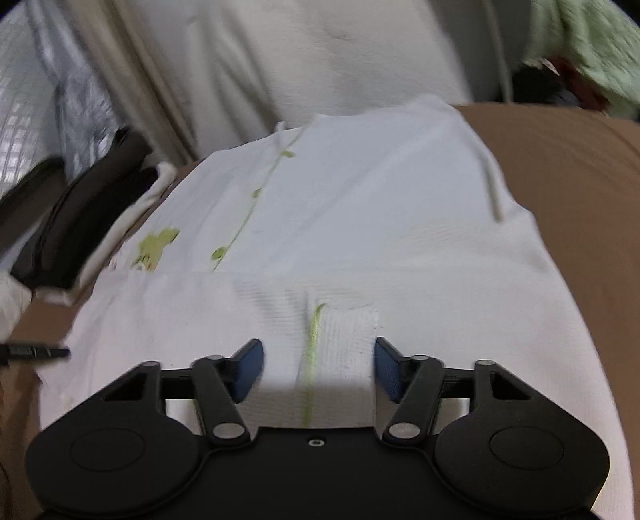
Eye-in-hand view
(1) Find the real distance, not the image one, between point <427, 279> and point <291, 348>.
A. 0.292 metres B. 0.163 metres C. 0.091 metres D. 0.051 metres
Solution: C. 0.091 metres
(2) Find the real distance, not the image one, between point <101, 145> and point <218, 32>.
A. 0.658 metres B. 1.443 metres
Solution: A. 0.658 metres
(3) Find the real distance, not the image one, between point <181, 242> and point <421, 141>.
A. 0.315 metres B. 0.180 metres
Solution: A. 0.315 metres
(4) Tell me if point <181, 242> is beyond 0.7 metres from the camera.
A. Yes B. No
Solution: B. No
